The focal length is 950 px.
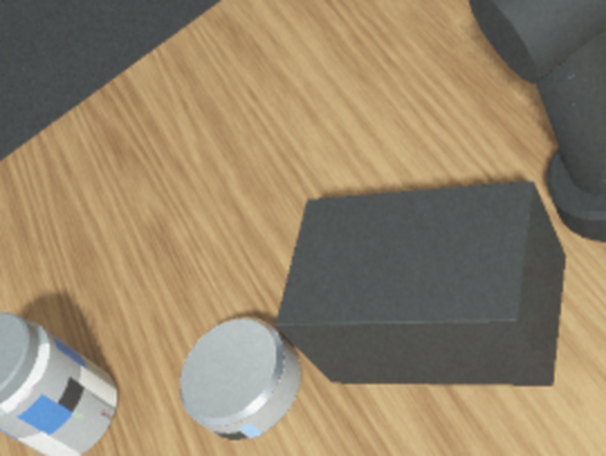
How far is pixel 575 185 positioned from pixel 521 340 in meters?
0.135

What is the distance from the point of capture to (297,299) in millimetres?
608

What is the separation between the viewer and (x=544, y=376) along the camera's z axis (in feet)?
1.916

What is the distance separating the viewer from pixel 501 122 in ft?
2.406

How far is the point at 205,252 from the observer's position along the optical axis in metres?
0.798

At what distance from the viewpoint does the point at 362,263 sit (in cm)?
60.0

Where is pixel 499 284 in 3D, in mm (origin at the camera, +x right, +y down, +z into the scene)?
(114, 33, 547)

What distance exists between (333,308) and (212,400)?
0.430ft

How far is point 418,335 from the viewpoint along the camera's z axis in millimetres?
573

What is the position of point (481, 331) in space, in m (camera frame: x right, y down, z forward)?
(0.104, 0.060, 0.550)

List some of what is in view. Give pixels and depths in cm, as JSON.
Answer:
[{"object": "box", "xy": [427, 286], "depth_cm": 56.9}, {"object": "jar", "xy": [30, 385], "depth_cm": 67.2}]

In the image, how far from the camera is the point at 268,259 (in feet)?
2.503

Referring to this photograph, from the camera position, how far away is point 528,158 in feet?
2.306
